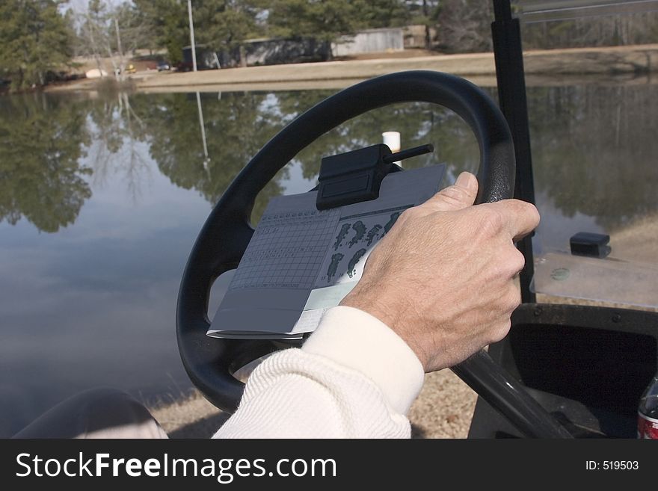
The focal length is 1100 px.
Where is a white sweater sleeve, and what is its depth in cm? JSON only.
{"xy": [333, 384], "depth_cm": 79.8}
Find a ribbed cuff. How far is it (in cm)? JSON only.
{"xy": [370, 353], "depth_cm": 82.9}
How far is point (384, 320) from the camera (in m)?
0.861
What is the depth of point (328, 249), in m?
1.062
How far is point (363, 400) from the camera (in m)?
0.798
